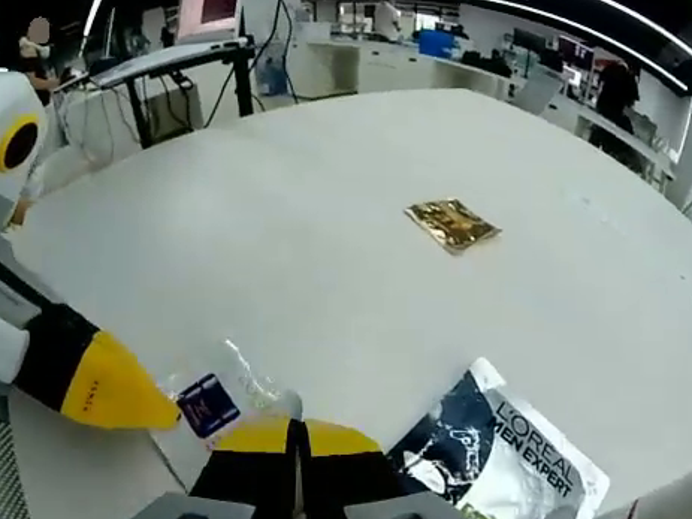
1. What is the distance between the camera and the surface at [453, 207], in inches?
The surface at [453, 207] sits about 10.9 in away.
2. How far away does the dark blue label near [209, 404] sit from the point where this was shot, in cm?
It's roughly 12.8 cm from the lens.
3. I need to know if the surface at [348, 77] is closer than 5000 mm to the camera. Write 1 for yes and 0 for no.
1
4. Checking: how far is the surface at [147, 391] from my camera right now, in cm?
It's about 9.2 cm away.
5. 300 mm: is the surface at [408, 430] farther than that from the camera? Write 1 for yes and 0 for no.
0
